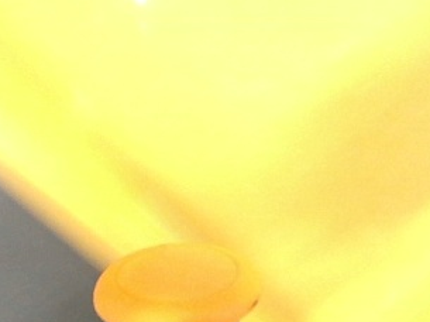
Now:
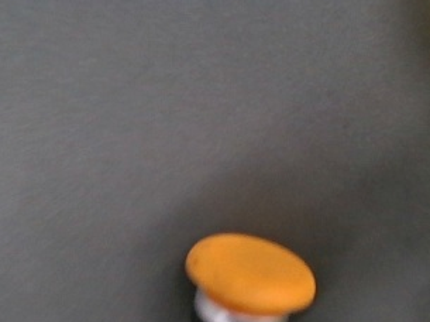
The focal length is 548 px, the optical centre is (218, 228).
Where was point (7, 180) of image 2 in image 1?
out of view
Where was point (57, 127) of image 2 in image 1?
out of view
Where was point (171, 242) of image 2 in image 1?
out of view
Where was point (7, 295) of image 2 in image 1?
out of view
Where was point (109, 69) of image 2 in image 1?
out of view
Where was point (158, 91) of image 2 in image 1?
out of view
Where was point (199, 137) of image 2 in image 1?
out of view
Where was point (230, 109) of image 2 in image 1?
out of view
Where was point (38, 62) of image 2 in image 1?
out of view
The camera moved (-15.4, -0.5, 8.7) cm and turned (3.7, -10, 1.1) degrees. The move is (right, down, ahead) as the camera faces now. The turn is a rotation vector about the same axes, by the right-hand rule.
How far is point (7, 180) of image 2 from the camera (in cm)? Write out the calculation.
Match in image 1: out of view, so can't triangulate
Estimated depth ≈ 17.9 cm
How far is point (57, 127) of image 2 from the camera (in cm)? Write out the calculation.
Match in image 1: out of view, so can't triangulate
Estimated depth ≈ 17.3 cm
